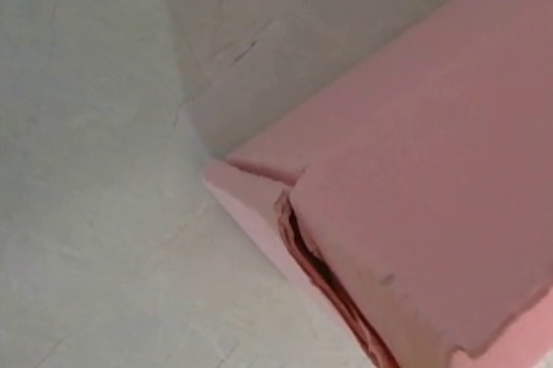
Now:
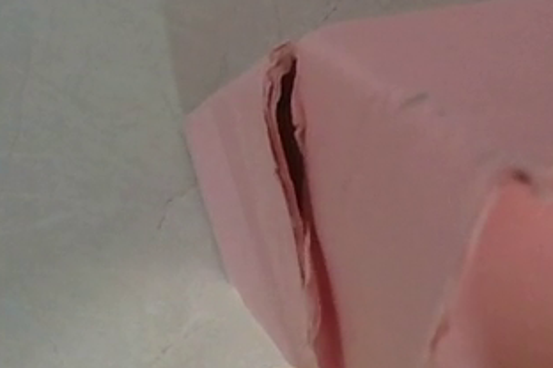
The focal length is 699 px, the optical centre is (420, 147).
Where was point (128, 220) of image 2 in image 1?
[148, 119]
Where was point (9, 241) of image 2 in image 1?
[50, 135]
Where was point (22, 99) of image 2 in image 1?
[55, 17]
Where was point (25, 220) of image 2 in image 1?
[62, 118]
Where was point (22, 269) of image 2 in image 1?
[61, 159]
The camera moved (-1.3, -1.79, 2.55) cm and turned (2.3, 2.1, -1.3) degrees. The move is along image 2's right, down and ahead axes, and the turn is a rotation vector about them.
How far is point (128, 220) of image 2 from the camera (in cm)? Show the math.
Same point in image 1: (148, 119)
Lens distortion: small
Without the rotation = (148, 119) rotated by (-2.3, -2.1, 1.3) degrees = (119, 140)
Disparity in y = 140 - 220 = -80 px
Pixels from centre = 140 - 147 = -7 px
Depth = (focal length * move down - pixels from centre * move ahead) / disparity = (699 * (-1.79) - (-7) * 2.55) / (-80) = (-1251.21 - (-17.85)) / (-80) = -1233.36 / (-80) = 15.4 cm
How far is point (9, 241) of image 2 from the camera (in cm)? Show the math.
Same point in image 1: (50, 135)
Lens distortion: small
Without the rotation = (50, 135) rotated by (-2.3, -2.1, 1.3) degrees = (17, 154)
Disparity in y = 154 - 241 = -87 px
Pixels from centre = 154 - 147 = 7 px
Depth = (focal length * move down - pixels from centre * move ahead) / disparity = (699 * (-1.79) - 7 * 2.55) / (-87) = (-1251.21 - 17.85) / (-87) = -1269.06 / (-87) = 14.6 cm
